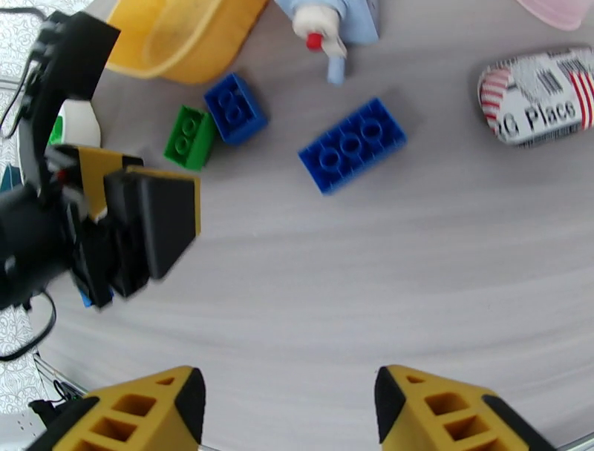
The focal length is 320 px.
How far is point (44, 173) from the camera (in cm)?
11.2
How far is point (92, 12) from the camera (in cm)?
33.7
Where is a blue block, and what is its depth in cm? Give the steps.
Position in the image: (359, 142)
Edge pixels: (336, 124), (367, 168)
Size in pixels = √((367 − 336)² + (168 − 124)²) = 54 px
Actual size ≈ 3.3 cm
Distance from the camera = focal length × actual size ÷ size in pixels = 320 × 3.3 ÷ 54 = 19.6 cm
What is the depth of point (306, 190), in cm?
21.9
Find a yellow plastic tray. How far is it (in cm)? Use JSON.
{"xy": [163, 39], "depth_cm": 26.0}
